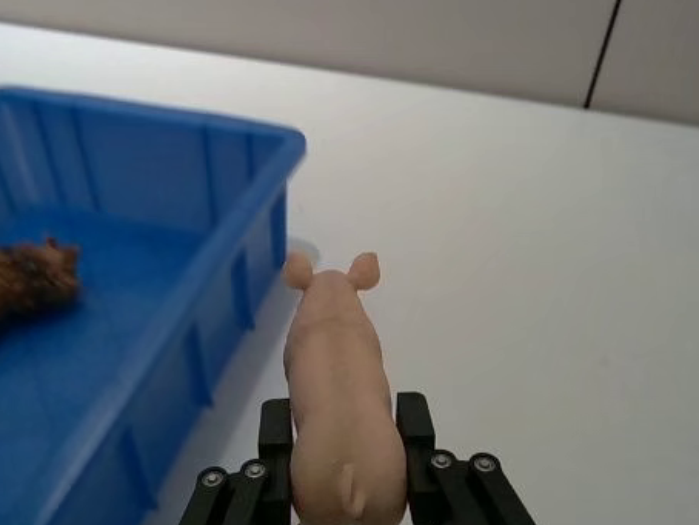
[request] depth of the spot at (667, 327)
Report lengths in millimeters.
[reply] 302 mm
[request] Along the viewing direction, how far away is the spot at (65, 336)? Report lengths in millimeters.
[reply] 272 mm
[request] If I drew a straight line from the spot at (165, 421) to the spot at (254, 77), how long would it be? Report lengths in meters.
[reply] 0.374 m
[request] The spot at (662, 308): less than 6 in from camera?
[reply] no
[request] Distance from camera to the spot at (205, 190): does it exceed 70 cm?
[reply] no
